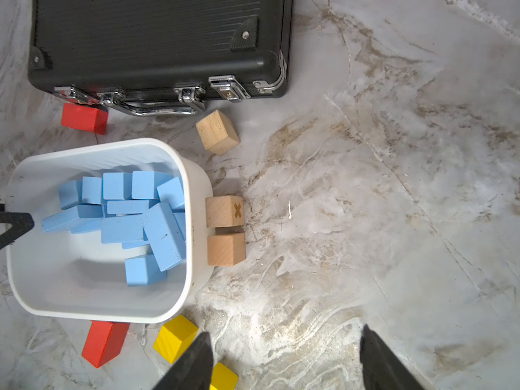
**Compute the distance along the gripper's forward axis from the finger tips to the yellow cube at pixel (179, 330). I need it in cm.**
11.8

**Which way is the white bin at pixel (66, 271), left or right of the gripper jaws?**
left

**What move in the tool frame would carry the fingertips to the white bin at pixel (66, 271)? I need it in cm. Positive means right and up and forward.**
-29.1, -11.8, 17.7

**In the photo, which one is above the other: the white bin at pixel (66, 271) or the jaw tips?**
The white bin at pixel (66, 271)

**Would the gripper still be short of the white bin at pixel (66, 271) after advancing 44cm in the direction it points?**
No

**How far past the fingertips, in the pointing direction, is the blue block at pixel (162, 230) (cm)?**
14.9

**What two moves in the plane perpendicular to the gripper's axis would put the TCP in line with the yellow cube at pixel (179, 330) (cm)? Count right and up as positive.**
-12.3, -14.4

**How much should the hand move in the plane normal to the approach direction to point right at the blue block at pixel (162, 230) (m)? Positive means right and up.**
-0.132, -0.042

